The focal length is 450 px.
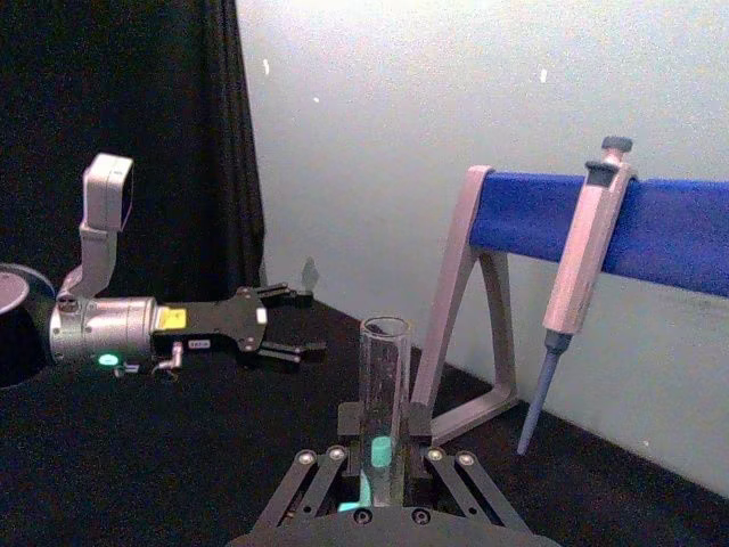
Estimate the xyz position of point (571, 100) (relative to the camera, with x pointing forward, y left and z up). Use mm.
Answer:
(433, -204, 168)

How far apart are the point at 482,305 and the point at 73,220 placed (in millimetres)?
739

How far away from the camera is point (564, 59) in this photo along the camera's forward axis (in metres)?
0.431

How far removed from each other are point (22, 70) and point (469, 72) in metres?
0.727

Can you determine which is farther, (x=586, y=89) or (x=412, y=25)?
(x=412, y=25)

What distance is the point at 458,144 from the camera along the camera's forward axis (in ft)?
1.807

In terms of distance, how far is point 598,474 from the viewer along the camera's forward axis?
402 millimetres

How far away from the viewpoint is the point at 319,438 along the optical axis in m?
0.448

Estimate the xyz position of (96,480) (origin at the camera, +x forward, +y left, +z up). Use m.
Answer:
(0.384, 0.229, -0.178)

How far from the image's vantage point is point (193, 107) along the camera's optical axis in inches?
36.15

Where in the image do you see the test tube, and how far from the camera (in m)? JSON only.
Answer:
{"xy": [386, 377], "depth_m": 0.137}

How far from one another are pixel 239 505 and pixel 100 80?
79.4 cm

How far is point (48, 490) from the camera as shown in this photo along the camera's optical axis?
37.1 cm

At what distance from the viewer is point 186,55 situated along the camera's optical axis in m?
0.894

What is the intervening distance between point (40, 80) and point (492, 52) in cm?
74.0

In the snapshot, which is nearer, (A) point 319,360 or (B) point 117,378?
(A) point 319,360

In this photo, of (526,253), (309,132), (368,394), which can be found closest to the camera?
(368,394)

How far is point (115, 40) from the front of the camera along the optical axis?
0.811 meters
